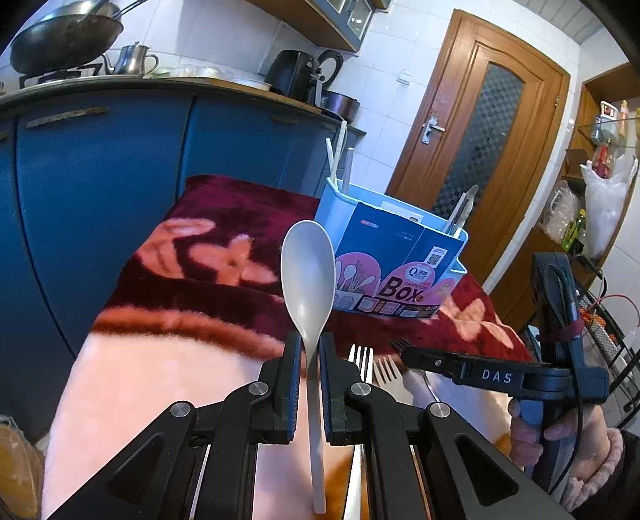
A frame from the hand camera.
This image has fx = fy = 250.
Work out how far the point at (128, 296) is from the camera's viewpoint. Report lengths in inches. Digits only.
6.9

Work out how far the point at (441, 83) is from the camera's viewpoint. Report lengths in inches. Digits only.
43.8

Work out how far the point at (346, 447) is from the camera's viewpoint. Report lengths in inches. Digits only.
5.4

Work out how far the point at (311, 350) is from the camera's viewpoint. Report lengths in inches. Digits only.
4.6

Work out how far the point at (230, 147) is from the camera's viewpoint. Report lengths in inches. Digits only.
23.8

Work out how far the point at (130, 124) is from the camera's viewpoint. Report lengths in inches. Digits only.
12.5

